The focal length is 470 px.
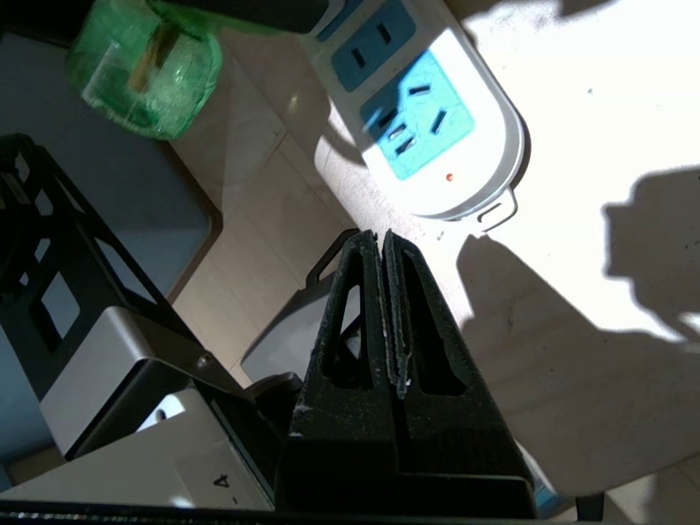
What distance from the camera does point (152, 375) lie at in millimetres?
333

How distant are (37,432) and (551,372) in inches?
64.61

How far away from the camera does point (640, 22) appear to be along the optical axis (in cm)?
15.6

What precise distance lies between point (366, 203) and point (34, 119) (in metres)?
1.044

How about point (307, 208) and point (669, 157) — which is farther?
point (307, 208)

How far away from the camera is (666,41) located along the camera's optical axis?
6.00 inches

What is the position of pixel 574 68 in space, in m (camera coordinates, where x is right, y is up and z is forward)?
(0.079, 0.069, 0.167)

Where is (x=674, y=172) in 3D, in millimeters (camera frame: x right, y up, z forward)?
(105, 29, 153)

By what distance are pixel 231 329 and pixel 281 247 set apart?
0.323m

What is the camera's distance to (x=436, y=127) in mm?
172

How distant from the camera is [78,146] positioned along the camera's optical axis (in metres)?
1.054

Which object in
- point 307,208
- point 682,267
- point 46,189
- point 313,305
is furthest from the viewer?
point 307,208

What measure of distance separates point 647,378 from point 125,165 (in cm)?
125.6

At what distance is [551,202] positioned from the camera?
0.567 ft

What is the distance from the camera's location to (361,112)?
0.186 metres

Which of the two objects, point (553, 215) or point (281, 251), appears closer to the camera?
point (553, 215)

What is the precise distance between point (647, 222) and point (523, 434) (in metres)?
0.091

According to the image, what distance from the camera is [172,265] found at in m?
1.310

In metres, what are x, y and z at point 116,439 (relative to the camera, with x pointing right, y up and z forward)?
(-0.184, -0.139, 0.358)

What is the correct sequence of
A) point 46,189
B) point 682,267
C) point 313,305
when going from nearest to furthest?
point 682,267
point 46,189
point 313,305

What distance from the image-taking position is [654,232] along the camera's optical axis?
0.157 m

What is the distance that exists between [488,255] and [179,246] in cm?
121.5

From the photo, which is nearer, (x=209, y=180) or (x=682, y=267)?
(x=682, y=267)
